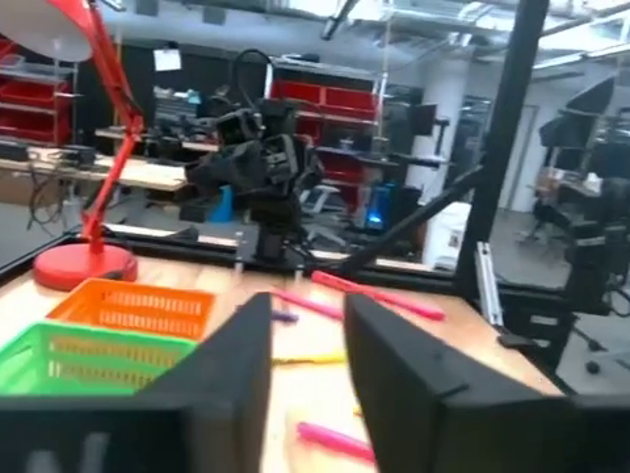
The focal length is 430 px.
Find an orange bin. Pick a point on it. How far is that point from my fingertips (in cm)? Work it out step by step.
Where the fingertips would meet: pixel (312, 314), depth ≈ 11.0 cm
Orange bin: pixel (109, 304), depth ≈ 50.0 cm
Ahead = object depth − fingertip depth = 50.0 − 11.0 = 39.0 cm
Right of the fingertips ≈ -20.2 cm
Down from the fingertips ≈ 5.6 cm
Distance = √(ahead² + right² + down²) = √(39.0² + (-20.2)² + 5.6²) = 44.3 cm
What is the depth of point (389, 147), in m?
4.16
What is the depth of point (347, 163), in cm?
425.9
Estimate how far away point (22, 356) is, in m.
0.36
